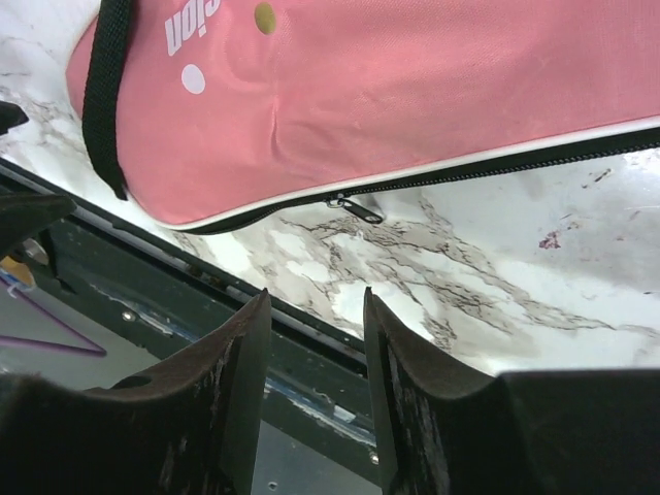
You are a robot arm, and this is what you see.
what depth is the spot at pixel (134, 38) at 15.6 centimeters, roughly.
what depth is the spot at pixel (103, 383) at 48.6 centimeters, roughly.
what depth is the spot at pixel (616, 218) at 14.3 centimeters, roughly.
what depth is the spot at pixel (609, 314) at 16.4 centimeters, roughly.
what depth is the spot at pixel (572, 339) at 17.8 centimeters, roughly.
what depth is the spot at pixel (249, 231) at 23.2 centimeters, roughly.
